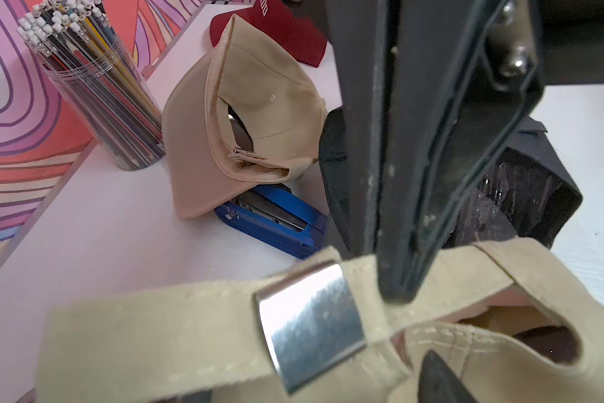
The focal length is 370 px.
Question: Does the silver buckle at 309,312 or the beige cap at 247,76 sit farther from the camera?
Answer: The beige cap

Question: Can you estimate how wide the beige cap at 247,76 actually is?
Answer: 230 millimeters

Question: How far would I have to move to get from the beige cap at 247,76 to the silver buckle at 309,312 in a straight line?
Answer: 406 millimeters

